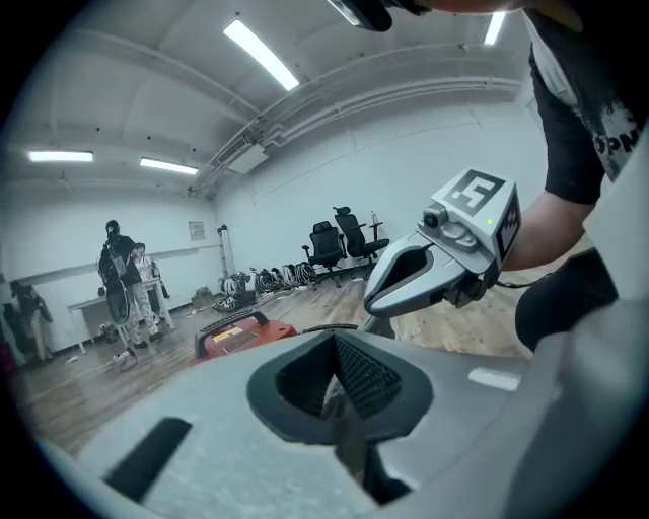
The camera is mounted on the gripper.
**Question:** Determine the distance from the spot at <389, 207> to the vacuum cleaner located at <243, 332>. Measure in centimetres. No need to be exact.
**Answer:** ~277 cm

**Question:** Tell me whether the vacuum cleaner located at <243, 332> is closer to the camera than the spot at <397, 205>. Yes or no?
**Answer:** Yes

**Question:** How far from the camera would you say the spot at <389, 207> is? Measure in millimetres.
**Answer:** ~2524 mm

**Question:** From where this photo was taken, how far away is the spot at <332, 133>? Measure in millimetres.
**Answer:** ~2693 mm

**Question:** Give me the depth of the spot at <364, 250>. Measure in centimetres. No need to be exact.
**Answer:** ~228 cm

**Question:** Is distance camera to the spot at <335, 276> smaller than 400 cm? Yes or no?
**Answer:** Yes

